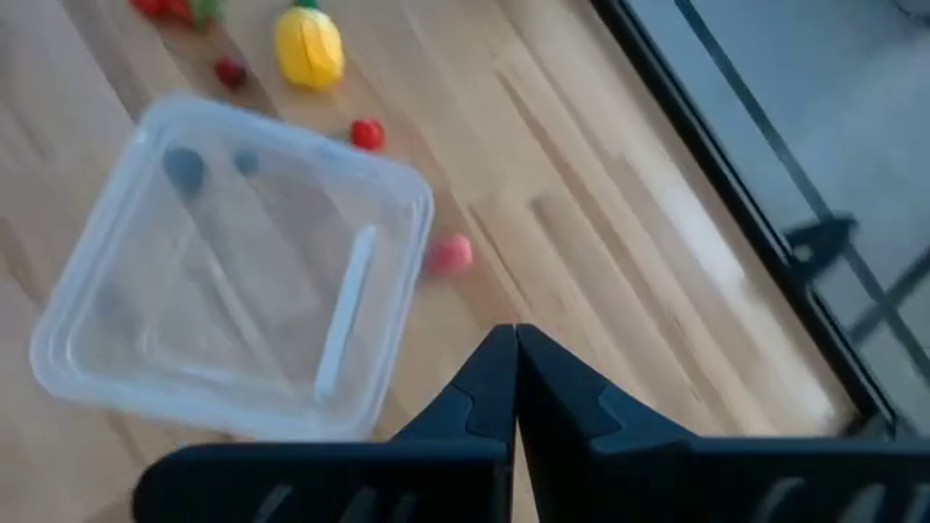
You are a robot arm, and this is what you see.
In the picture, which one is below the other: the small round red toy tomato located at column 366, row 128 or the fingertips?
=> the fingertips
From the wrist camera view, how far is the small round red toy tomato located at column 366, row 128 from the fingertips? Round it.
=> 11 in
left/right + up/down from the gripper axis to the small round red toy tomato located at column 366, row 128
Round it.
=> left: 3 in, up: 1 in
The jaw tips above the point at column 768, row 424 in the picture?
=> yes
